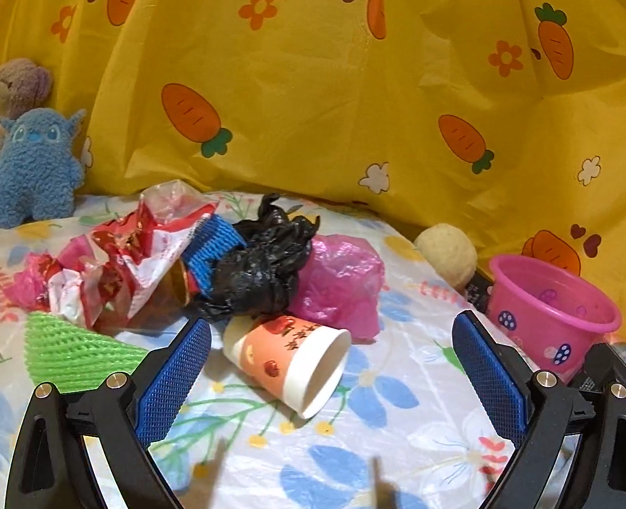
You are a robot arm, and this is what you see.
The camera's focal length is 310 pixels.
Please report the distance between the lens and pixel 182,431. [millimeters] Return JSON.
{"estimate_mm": 172}

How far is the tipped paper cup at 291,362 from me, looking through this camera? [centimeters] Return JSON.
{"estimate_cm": 18.9}

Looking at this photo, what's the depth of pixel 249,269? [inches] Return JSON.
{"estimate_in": 8.1}

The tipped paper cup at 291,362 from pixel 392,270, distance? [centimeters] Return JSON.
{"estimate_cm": 28.2}

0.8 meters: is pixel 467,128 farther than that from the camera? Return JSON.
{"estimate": false}

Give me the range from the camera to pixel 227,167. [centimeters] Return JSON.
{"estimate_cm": 52.9}

